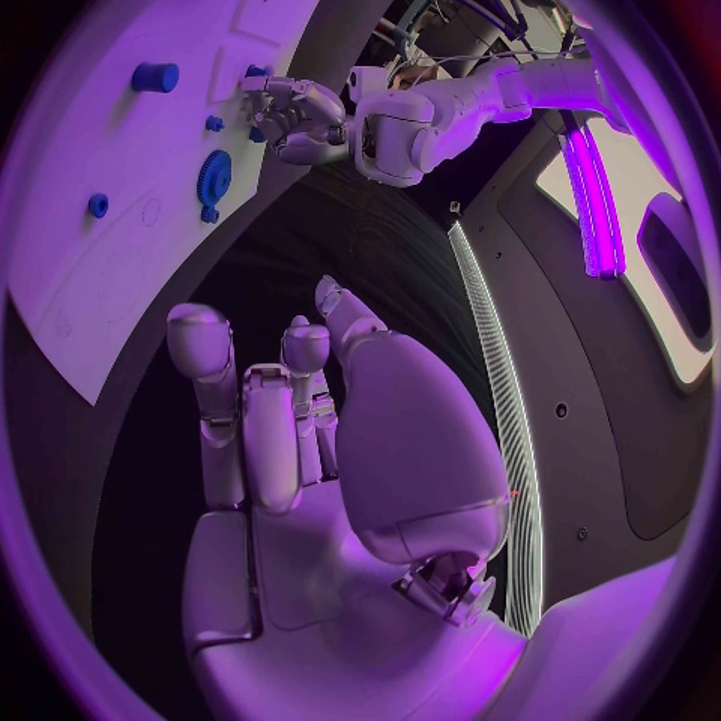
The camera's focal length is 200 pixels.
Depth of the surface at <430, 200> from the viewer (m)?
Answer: 2.61 meters.
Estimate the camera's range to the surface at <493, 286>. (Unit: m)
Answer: 1.67 meters.
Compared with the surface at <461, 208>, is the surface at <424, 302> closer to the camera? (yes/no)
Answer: Yes.
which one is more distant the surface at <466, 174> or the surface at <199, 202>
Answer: The surface at <466, 174>.
